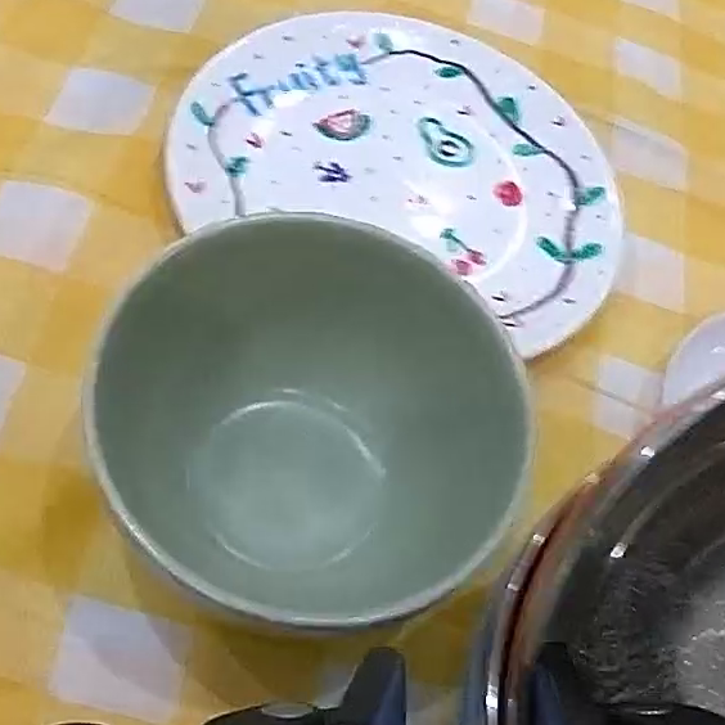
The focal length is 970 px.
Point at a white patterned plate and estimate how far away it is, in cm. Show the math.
Position in the image: (396, 124)
Edge pixels: (191, 82), (620, 243)
Span in the image = √((620 - 191)² + (243 - 82)²) = 458 px
True span ≈ 14.8 cm
Distance from the camera = focal length · true span / span in the image = 970 · 14.8 / 458 = 31.3 cm
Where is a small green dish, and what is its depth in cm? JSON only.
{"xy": [304, 401], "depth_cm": 24.9}
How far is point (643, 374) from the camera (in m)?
0.30
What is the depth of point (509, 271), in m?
0.29
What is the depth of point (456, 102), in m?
0.32
